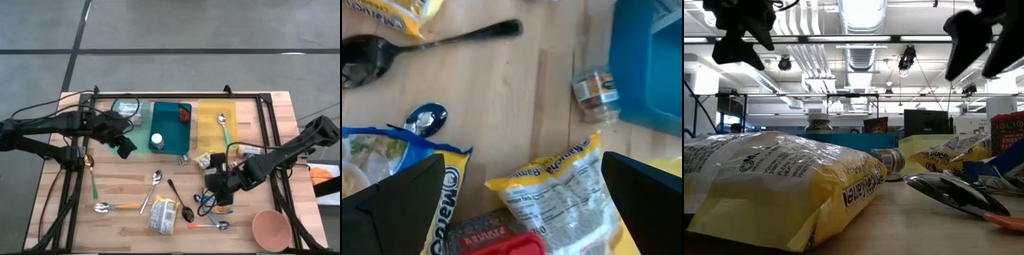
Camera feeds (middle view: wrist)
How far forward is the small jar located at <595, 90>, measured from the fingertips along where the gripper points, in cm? About 14.0 cm along the axis.
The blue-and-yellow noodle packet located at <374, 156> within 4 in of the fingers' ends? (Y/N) N
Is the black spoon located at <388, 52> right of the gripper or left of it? Left.
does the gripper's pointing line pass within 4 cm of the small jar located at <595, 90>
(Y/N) N
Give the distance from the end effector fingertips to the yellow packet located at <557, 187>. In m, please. 0.102 m.
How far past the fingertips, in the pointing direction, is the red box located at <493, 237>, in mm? 28 mm or so.
